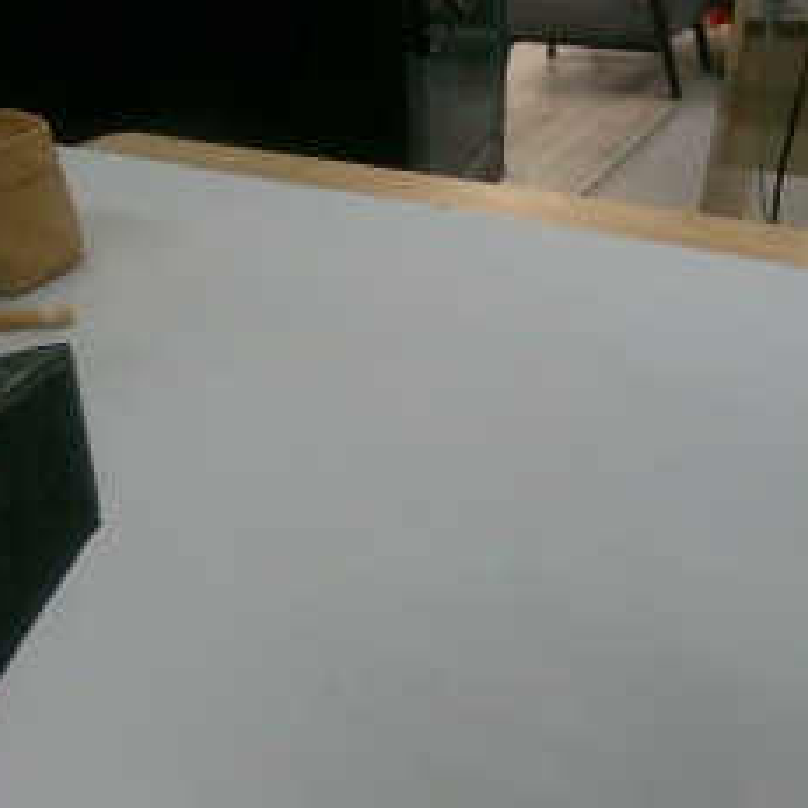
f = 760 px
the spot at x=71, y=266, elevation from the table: 0.00 metres
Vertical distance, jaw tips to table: 0.11 metres
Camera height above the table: 0.18 metres
